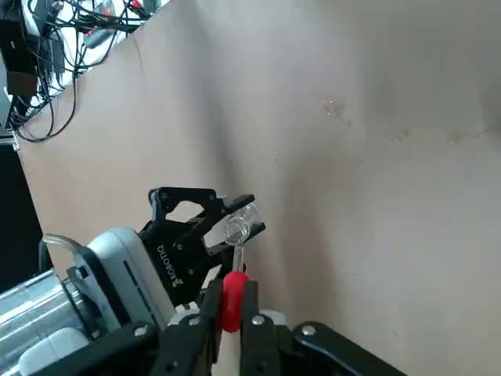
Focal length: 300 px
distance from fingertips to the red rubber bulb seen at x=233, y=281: 1 cm
